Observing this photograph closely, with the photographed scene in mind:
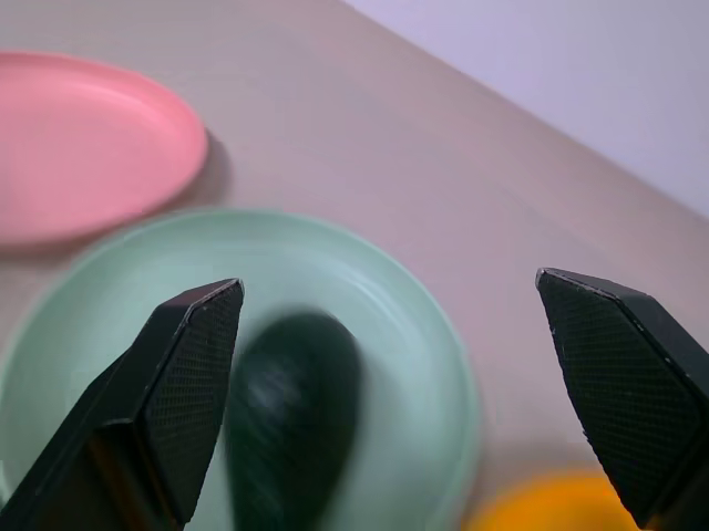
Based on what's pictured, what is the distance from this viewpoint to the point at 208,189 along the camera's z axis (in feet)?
0.906

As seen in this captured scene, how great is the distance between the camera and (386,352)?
8.65 inches

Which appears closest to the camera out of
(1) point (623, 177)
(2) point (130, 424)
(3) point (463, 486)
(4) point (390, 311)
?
(2) point (130, 424)

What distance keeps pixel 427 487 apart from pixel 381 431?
29 mm

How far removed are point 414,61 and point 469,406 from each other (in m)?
0.500

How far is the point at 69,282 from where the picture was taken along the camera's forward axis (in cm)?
18.1

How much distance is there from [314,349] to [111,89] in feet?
0.887

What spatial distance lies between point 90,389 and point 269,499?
0.297 ft

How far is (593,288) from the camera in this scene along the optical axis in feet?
0.267

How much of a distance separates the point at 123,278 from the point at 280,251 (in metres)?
0.081

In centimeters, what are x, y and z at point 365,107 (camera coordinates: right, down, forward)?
(1.6, -15.4, 42.6)

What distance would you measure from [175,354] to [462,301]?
21.8 cm

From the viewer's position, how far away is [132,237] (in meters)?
0.204

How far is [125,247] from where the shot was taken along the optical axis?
20.2cm

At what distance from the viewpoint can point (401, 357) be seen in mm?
219

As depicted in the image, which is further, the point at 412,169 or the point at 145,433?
the point at 412,169

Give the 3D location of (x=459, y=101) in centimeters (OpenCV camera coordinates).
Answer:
(13.1, -19.5, 51.6)

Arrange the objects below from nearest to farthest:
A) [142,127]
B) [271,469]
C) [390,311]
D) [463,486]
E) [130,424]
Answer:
[130,424] → [271,469] → [463,486] → [390,311] → [142,127]

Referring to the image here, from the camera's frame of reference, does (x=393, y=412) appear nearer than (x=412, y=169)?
Yes

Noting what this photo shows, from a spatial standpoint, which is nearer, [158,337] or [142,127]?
[158,337]

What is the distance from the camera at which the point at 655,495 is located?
66mm

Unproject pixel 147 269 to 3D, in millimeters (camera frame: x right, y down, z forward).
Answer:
(-97, 2, 210)

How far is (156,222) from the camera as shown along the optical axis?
212 mm
